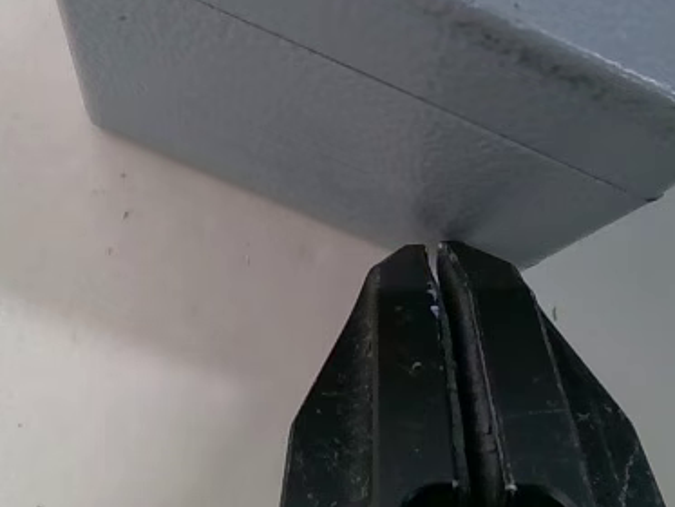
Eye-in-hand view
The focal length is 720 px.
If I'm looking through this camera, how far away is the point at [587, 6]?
Roughly 5.9 cm
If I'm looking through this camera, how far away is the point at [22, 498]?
Roughly 9.5 cm
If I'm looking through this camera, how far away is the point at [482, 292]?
Roughly 8.2 cm
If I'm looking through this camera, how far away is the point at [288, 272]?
Roughly 11.0 cm
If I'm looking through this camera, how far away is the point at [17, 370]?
Roughly 9.9 cm
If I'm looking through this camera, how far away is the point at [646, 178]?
Roughly 7.0 cm
